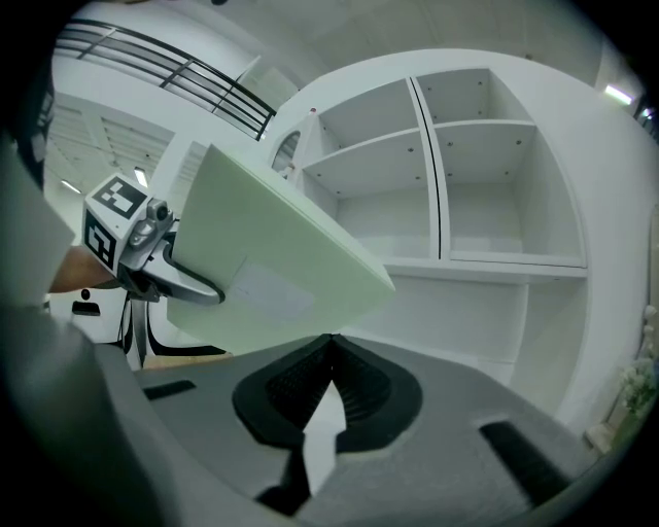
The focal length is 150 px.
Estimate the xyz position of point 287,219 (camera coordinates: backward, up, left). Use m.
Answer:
(-0.122, 0.031, 0.035)

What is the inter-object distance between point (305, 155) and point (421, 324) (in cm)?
69.9

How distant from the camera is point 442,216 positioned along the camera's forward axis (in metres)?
0.236

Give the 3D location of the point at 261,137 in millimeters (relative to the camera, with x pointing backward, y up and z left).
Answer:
(-1837, 1783, 1036)

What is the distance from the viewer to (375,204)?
1.899ft

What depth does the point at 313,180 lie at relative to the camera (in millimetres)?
553

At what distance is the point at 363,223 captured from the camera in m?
0.594

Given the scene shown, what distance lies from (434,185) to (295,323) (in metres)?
0.336

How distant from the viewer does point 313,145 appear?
0.540 meters

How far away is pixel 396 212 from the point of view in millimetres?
523

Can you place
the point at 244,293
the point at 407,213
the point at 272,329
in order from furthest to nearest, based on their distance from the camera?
the point at 407,213, the point at 272,329, the point at 244,293

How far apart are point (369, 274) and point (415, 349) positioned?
43.6 cm

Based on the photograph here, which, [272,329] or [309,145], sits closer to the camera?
[272,329]

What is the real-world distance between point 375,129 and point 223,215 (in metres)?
0.769

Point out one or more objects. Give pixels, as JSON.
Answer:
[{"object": "mezzanine railing", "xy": [166, 72]}]

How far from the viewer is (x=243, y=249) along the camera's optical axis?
0.130 m

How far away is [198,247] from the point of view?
123mm

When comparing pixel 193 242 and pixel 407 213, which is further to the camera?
pixel 407 213
